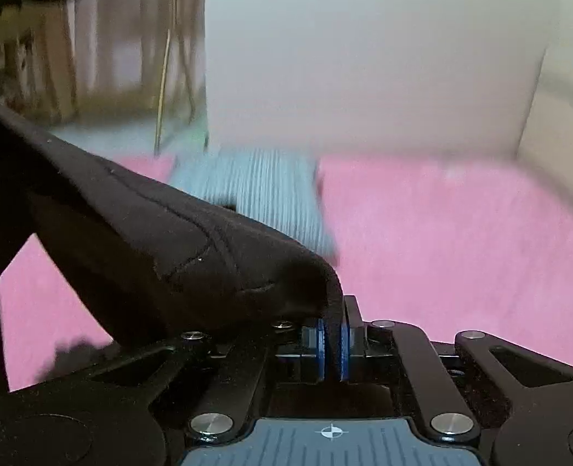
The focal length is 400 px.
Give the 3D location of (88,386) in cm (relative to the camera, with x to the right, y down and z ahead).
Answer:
(-3.8, 2.9, 6.8)

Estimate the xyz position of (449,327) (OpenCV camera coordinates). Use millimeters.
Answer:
(288, 173, 689)

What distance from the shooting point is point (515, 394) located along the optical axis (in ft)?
0.204

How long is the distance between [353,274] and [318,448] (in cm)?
80.7

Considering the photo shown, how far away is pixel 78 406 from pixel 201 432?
0.023 meters

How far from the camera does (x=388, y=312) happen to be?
74.1cm

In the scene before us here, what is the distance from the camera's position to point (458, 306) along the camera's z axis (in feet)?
2.434

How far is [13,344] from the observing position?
62.8cm

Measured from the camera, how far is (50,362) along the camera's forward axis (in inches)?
23.70

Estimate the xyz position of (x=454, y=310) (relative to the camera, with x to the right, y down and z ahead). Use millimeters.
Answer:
(314, 150, 730)

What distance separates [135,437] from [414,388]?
0.048m

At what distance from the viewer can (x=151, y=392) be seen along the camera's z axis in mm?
69

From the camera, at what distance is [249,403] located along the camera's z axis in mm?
66

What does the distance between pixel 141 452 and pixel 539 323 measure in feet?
2.652

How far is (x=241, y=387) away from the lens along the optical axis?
0.072 m

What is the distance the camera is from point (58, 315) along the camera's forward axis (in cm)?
70.5
